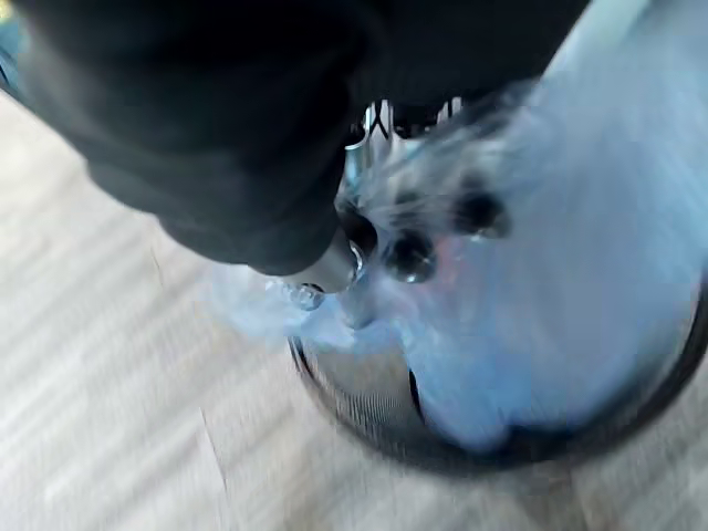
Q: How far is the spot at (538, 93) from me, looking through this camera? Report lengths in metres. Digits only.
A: 0.129
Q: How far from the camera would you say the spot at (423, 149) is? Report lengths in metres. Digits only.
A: 0.117
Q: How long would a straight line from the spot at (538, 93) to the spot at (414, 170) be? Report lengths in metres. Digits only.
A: 0.058
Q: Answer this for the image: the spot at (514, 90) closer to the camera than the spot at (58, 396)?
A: Yes
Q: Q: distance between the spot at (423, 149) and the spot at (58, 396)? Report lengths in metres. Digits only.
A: 0.731
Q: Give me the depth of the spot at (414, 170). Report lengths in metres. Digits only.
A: 0.118
